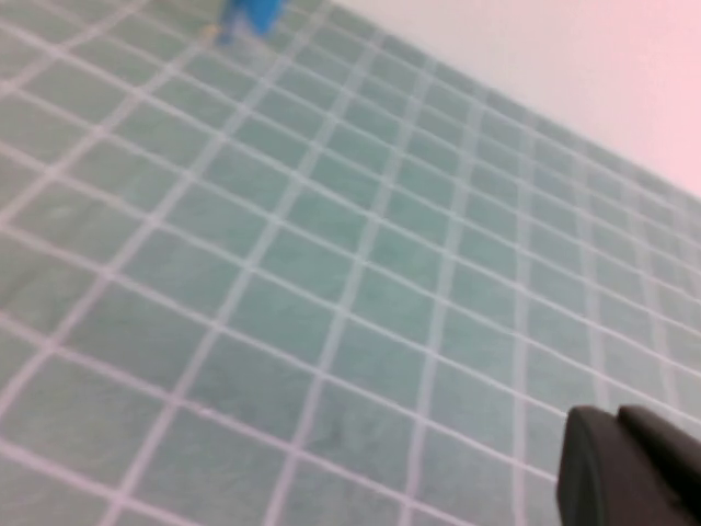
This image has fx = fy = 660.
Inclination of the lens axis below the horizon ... 39°
